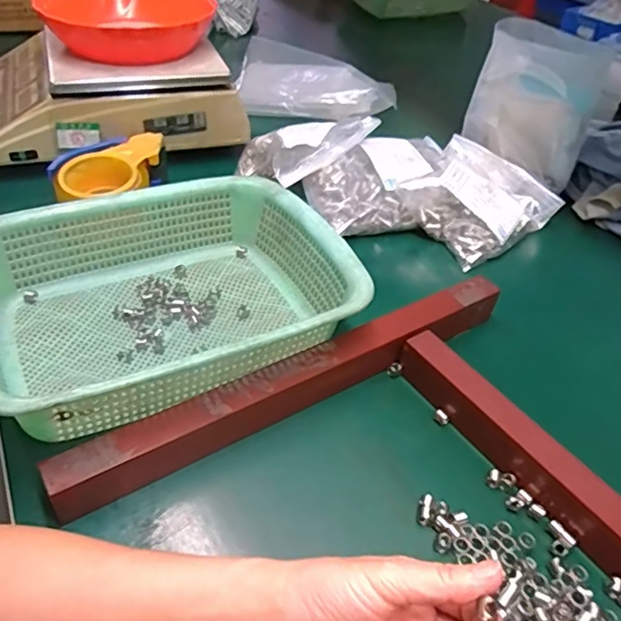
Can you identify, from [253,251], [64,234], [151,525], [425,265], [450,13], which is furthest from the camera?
[450,13]

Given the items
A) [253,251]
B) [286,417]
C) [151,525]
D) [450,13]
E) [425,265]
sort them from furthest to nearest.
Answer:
[450,13], [425,265], [253,251], [286,417], [151,525]

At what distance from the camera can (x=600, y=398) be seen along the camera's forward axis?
0.547 meters

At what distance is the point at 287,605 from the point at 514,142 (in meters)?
0.557

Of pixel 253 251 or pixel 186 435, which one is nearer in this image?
pixel 186 435

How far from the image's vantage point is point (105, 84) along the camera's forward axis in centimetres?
62.4

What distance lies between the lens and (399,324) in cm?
45.5

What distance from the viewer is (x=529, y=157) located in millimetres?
645

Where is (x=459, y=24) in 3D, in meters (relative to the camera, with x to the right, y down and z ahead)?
(0.326, -0.628, 1.228)

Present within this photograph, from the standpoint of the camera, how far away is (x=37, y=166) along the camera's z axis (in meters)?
0.646

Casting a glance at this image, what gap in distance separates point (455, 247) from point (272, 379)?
11.82 inches

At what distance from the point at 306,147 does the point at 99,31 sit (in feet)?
0.878

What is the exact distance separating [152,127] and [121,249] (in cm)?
22.0

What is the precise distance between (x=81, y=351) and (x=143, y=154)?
25.8cm

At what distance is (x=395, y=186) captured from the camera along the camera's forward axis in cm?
61.5

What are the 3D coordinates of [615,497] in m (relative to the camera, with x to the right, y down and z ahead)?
(0.193, 0.119, 0.359)

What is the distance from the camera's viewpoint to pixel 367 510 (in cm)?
37.6

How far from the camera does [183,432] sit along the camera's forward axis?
0.358 metres

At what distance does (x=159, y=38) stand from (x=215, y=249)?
10.83 inches

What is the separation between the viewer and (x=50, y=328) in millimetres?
451

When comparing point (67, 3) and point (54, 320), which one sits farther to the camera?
point (67, 3)

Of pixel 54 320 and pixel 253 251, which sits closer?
pixel 54 320

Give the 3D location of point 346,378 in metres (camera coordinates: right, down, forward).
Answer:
(0.028, 0.053, 0.436)
